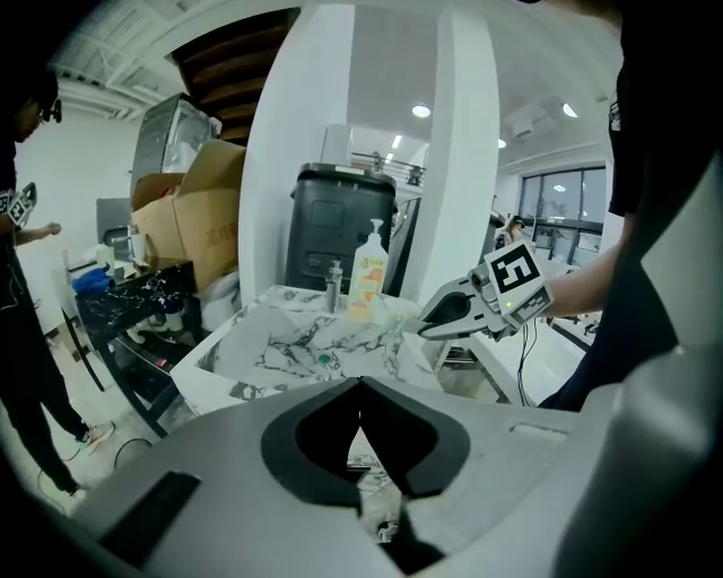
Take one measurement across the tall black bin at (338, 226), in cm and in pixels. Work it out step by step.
Real span ≈ 52.6 cm
Opposite edges: (291, 223), (390, 235)
Span in the image = √((390 − 291)² + (235 − 223)²) = 100 px
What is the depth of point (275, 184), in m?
0.817
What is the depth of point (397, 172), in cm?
441.4
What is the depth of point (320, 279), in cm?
88.6
